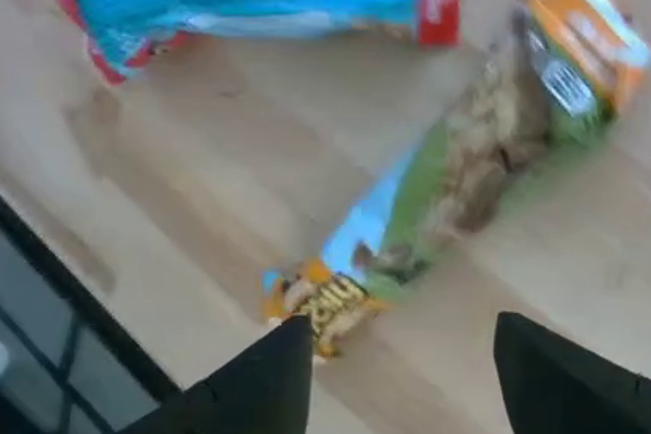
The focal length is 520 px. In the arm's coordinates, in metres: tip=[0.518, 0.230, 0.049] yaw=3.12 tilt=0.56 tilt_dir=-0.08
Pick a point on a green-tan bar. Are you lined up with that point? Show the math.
Green-tan bar: at (464, 186)
Where the gripper would land: (492, 274)
Error right in the picture ≈ -0.003 m
Error up in the picture ≈ 0.028 m
Picture right, in the arm's axes = (cos(yaw), sin(yaw)) = (cos(3.12), sin(3.12)) = (-1.000, 0.022)
Picture up, in the arm's axes = (-sin(yaw), cos(yaw)) = (-0.022, -1.000)
Move = error right · picture right + error up · picture up = -0.003 · (-1.000, 0.022) + 0.028 · (-0.022, -1.000) = (0.002, -0.028) m
Goal = tip + move = (0.518, 0.230) + (0.002, -0.028) = (0.520, 0.202) m
Distance to move = √(0.002² + (-0.028)²) = 0.028 m
Lined up (within 0.02 m)? 0.028 ≥ 0.02, so no
